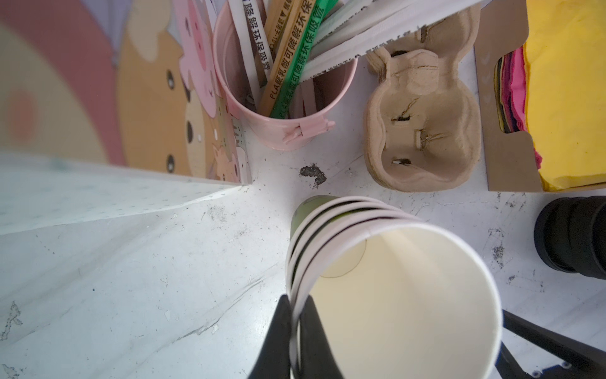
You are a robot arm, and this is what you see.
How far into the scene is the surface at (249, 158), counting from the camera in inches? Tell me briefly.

Roughly 9.9 in.

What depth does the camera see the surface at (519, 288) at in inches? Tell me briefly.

10.7 in, roughly.

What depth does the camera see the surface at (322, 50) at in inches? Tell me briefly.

It's 6.2 in away.

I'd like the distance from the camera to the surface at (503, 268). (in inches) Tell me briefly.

Depth: 10.7 in.

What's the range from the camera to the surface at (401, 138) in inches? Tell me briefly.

The camera is 9.6 in from the surface at (401, 138).

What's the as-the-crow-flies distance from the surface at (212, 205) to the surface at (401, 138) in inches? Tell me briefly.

The distance is about 9.0 in.

